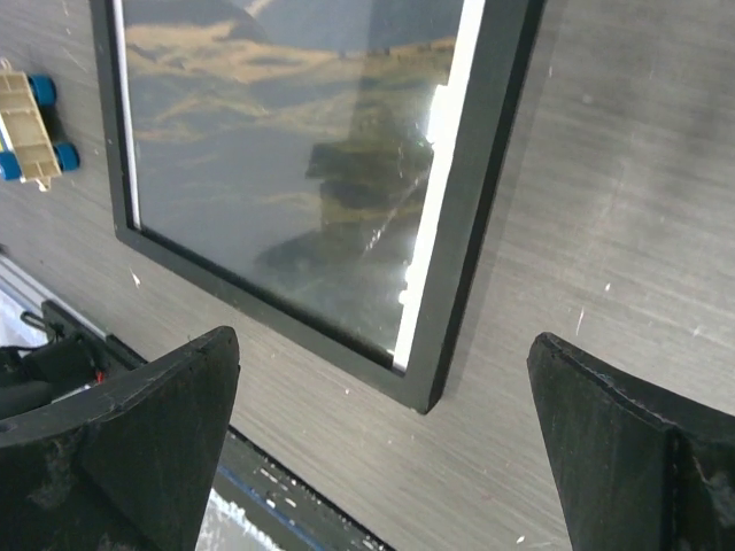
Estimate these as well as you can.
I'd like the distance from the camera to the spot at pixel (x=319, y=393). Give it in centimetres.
40.2 centimetres
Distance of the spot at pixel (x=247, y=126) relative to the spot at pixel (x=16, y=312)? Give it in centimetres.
60.5 centimetres
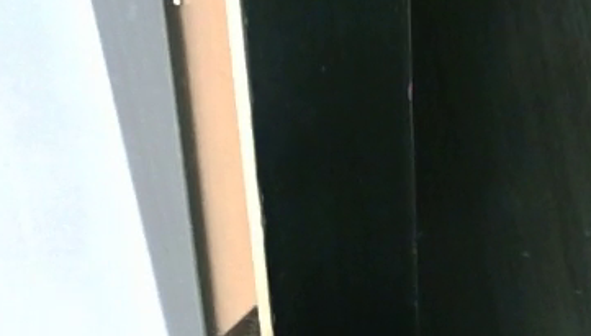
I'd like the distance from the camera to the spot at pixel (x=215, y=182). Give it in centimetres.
40.5 centimetres
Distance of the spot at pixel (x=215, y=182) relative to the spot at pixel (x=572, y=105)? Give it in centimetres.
25.5 centimetres
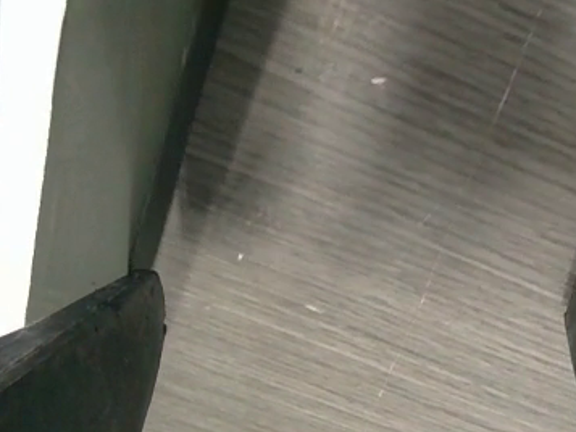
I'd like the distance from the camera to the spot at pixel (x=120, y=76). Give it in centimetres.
12.7 centimetres
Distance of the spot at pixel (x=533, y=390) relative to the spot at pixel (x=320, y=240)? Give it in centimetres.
6.6 centimetres
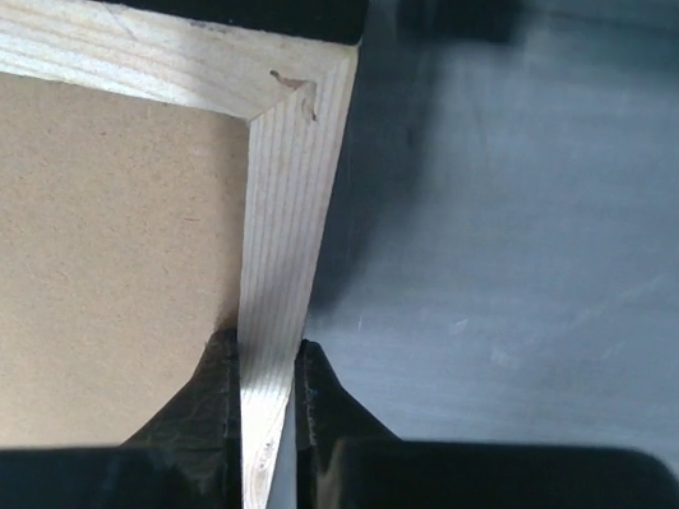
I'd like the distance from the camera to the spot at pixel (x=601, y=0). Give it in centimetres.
9.0 centimetres
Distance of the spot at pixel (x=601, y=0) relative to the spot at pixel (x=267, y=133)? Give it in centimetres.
5.7 centimetres
